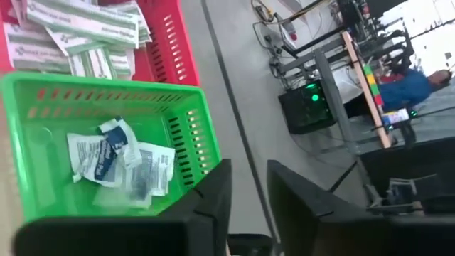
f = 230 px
Robot self-check: advance 5.8 inches in gripper direction; still short of the green slotted plastic bin at (x=57, y=105)?

No.

Say how far the tool tip is from the red slotted plastic bin at (x=165, y=60).

7.6 inches.

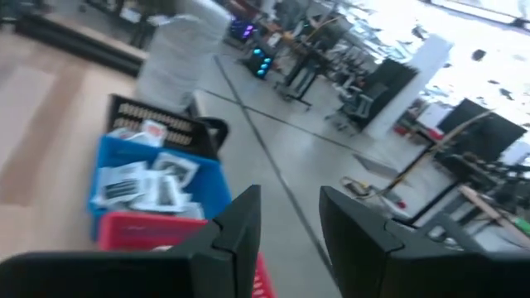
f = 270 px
Robot self-check: advance 20 inches in gripper direction; still short of the small blue plastic bin at (x=120, y=152)?

No.

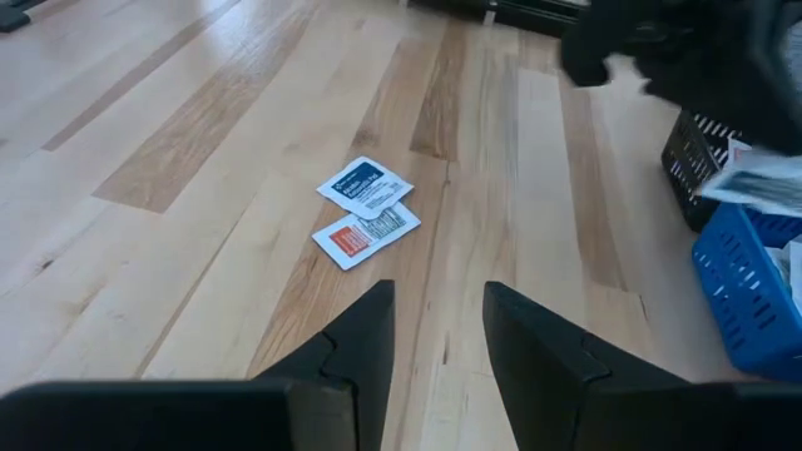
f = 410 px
Robot self-check: advance 9.7 inches in gripper direction; still short of the blue-marked packet at (x=366, y=188)?

No.

